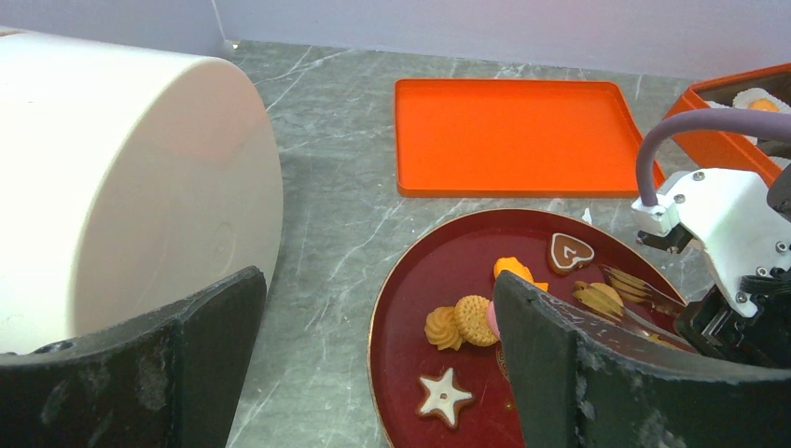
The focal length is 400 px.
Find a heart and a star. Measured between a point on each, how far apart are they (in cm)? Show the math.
Heart: pixel (569, 256), depth ≈ 41.3 cm
Star: pixel (446, 399), depth ≈ 33.3 cm
Offset in the image plane ≈ 17.7 cm
Depth offset = 41.3 − 33.3 = 8.0 cm
Total distance = √(offset in the image plane² + depth offset²) = √(17.7² + 8.0²) = 19.4 cm
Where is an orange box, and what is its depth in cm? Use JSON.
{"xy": [717, 149], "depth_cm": 47.8}
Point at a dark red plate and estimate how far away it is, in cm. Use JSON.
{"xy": [440, 273], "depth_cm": 41.0}
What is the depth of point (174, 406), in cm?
8.8
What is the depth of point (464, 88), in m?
0.57
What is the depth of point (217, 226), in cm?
26.3
